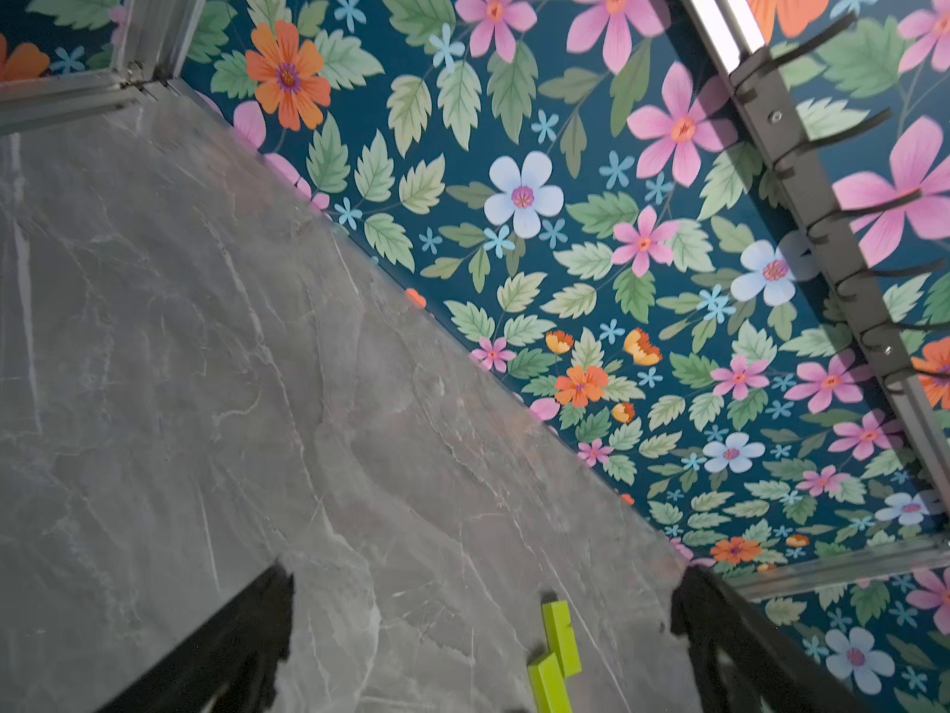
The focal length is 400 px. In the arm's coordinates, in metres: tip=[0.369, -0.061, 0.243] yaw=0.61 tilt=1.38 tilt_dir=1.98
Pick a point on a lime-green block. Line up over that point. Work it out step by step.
Lime-green block: at (558, 620)
Going straight down, the gripper lands at: (167, 709)
Error right in the picture ≈ 0.309 m
Error up in the picture ≈ 0.096 m
Picture right, in the arm's axes = (cos(yaw), sin(yaw)) = (cos(0.61), sin(0.61)) = (0.820, 0.573)
Picture up, in the arm's axes = (-sin(yaw), cos(yaw)) = (-0.573, 0.820)
Move = error right · picture right + error up · picture up = 0.309 · (0.820, 0.573) + 0.096 · (-0.573, 0.820) = (0.198, 0.256) m
New position = tip + move = (0.369, -0.061) + (0.198, 0.256) = (0.567, 0.195) m
Distance to move = √(0.198² + 0.256²) = 0.324 m
Lined up before the move (within 0.02 m)? 0.324 ≥ 0.02, so no
